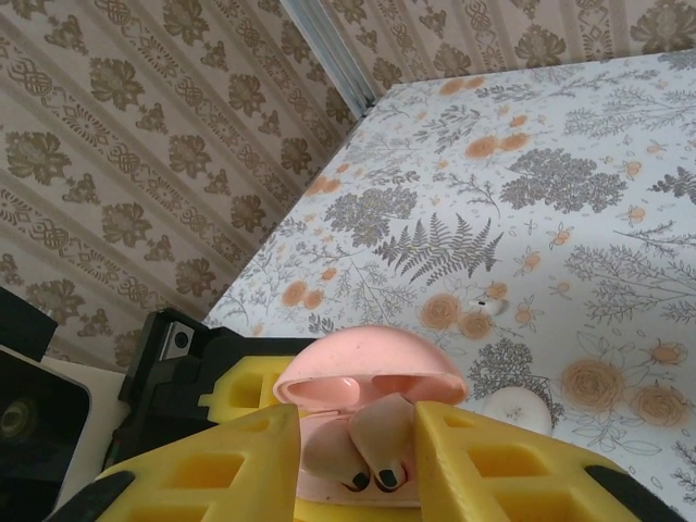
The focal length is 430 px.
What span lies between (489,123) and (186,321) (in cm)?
51.1

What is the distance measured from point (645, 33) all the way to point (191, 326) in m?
0.574

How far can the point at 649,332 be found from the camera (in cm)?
30.9

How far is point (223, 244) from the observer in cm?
72.7

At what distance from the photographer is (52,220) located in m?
0.561

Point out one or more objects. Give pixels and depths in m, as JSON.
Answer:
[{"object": "smooth earbud", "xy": [381, 427], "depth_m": 0.093}]

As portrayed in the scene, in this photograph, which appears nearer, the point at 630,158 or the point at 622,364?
the point at 622,364

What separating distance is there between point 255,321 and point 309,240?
0.138m

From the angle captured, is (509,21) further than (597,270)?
Yes

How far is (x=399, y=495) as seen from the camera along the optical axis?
9.6 cm

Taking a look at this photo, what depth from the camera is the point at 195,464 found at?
71 millimetres

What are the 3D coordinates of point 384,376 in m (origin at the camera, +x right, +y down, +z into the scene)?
(0.008, 0.027, 0.100)

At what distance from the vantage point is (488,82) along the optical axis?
24.35 inches

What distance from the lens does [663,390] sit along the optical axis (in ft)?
0.930

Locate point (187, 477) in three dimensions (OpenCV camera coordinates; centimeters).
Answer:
(-2.7, 3.6, 7.0)

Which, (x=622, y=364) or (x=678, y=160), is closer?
(x=622, y=364)

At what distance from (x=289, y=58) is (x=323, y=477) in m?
0.764

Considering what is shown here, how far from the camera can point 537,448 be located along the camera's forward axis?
6.9 centimetres
